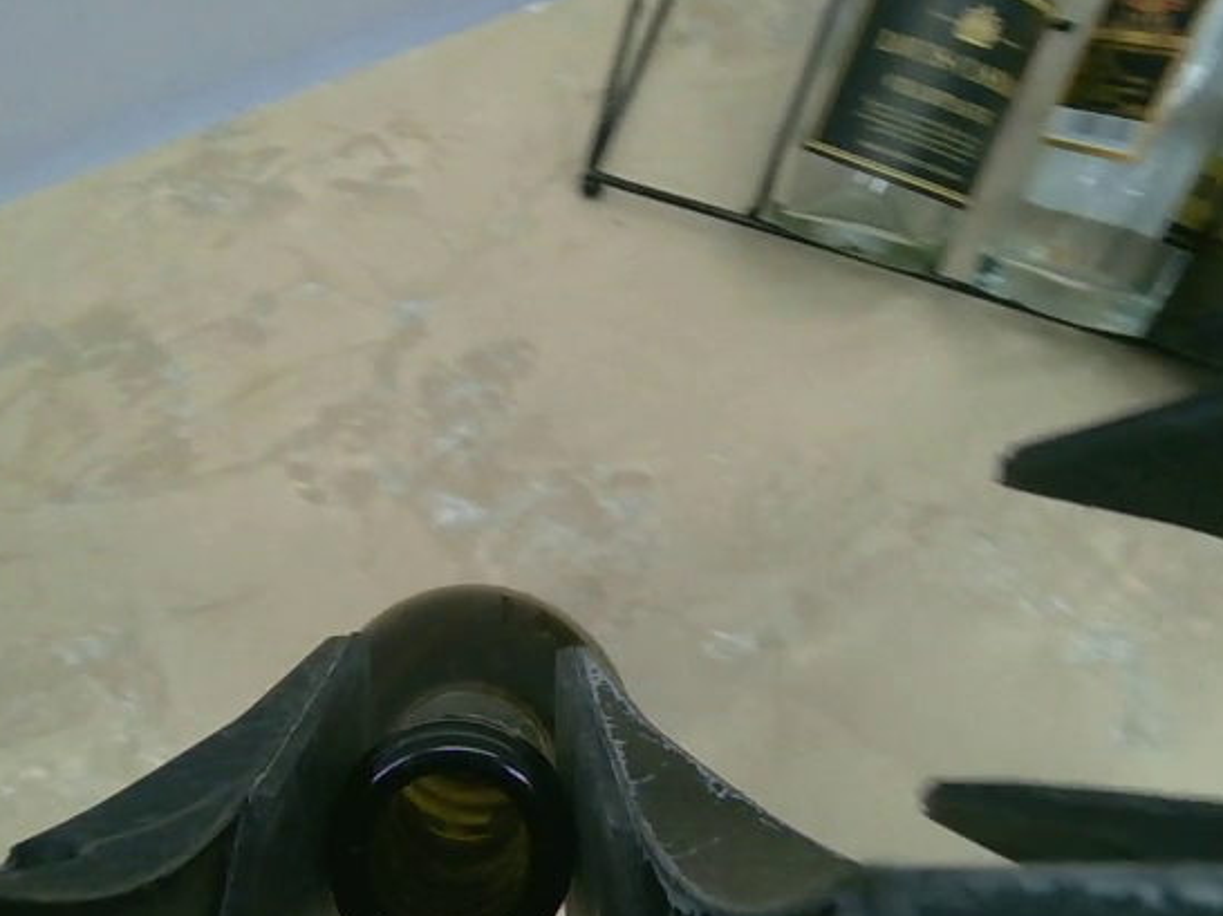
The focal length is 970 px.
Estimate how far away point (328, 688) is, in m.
0.117
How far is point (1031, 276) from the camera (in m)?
0.430
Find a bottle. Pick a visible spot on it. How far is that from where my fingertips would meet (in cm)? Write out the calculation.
Where the fingertips would meet: pixel (463, 661), depth: about 14.8 cm
Bottle: pixel (930, 32), depth: about 37.2 cm
Forward = object depth - fingertip depth = 37.2 - 14.8 = 22.4 cm
Right of the fingertips: about 17.0 cm
Down from the fingertips: about -20.6 cm
Distance = sqrt(forward^2 + right^2 + down^2) = sqrt(22.4^2 + 17.0^2 + (-20.6)^2) = 34.9 cm
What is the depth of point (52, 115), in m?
0.454
